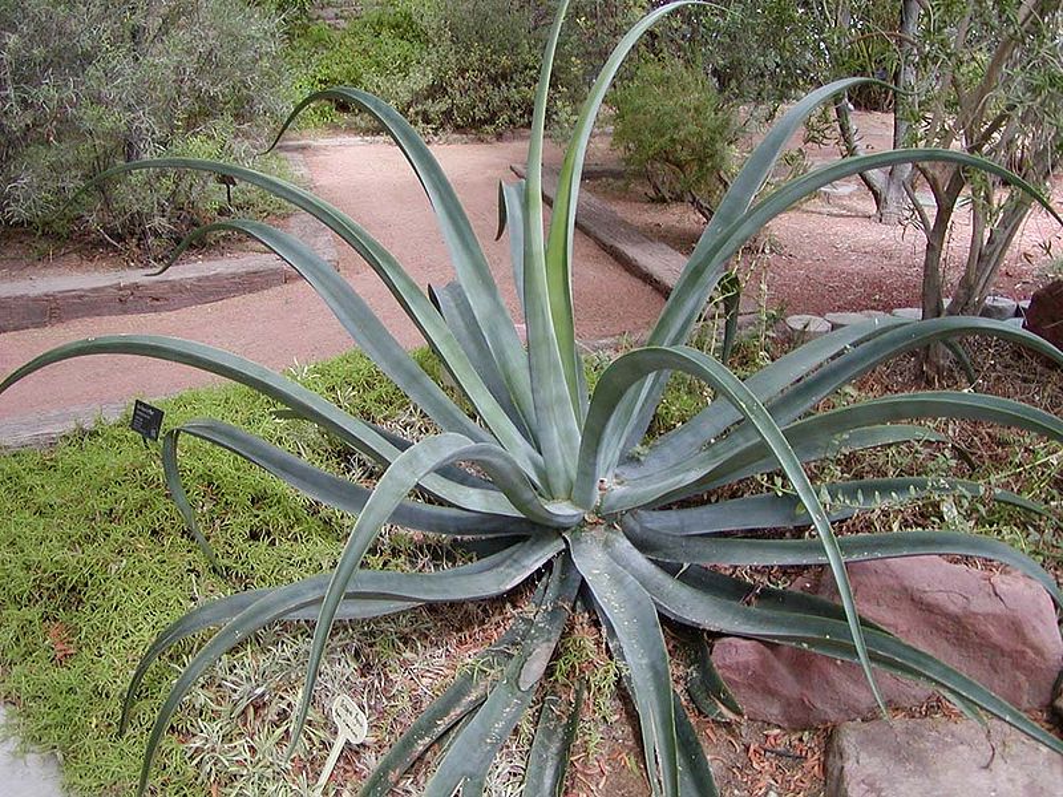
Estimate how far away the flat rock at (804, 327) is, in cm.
301.0
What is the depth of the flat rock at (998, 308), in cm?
306.6
